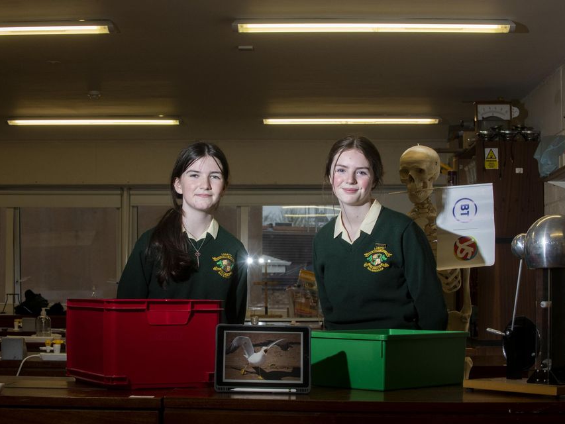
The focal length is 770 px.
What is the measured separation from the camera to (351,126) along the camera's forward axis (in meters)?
8.87

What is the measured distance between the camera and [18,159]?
32.4ft

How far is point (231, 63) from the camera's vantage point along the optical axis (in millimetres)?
6297

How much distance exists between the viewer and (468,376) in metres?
3.47

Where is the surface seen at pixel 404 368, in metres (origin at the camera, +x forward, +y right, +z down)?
(1.91, 0.30, 0.39)

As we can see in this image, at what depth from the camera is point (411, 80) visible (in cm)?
674

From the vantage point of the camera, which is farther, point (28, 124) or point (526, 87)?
point (28, 124)

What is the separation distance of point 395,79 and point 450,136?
5.63 feet

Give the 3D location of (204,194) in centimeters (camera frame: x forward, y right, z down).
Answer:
(254, -26, -6)

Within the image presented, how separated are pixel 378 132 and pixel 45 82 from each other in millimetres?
3869

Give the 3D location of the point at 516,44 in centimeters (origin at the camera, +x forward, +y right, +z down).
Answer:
(581, 176, -126)

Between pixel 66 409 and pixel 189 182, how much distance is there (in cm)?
97

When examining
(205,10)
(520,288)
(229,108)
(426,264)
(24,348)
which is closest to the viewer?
(426,264)

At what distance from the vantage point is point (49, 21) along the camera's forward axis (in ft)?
17.3

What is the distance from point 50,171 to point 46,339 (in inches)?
193

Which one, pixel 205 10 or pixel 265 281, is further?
pixel 265 281

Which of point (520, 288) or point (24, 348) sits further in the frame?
point (520, 288)

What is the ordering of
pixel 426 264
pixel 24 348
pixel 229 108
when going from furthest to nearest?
pixel 229 108 > pixel 24 348 > pixel 426 264

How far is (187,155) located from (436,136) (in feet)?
23.5

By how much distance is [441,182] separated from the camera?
9.78 meters

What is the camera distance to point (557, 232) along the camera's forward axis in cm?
193

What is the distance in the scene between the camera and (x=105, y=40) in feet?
18.6

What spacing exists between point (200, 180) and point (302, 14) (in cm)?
289
